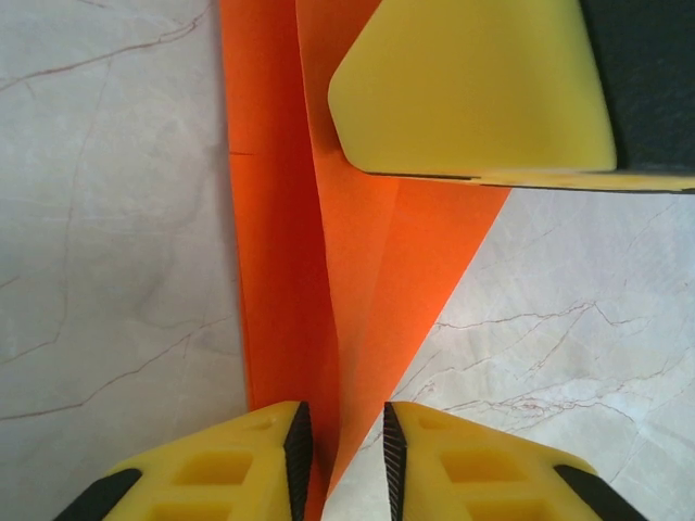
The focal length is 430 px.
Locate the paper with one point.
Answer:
(326,271)

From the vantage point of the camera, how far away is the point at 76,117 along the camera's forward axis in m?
0.074

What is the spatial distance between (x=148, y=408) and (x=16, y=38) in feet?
0.220

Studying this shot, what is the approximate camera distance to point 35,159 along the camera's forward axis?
0.070 metres

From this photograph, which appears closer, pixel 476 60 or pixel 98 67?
pixel 476 60

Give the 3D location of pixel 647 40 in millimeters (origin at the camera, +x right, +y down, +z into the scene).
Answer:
(29, -21, 39)

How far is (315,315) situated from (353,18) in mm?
66

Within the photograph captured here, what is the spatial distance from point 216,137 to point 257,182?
12mm

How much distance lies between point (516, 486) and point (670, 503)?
0.196 meters

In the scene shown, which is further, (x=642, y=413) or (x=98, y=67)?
(x=642, y=413)

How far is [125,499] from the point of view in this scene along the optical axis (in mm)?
55

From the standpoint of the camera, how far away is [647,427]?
17.8 centimetres

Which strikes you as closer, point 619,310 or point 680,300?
point 619,310

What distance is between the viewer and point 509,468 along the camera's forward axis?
0.216 ft

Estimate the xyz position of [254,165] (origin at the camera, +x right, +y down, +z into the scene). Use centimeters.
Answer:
(-1.8, -2.0, 8.8)

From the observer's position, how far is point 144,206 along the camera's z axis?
0.260ft

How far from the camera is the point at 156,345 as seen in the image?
8.0cm

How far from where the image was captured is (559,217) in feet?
0.480
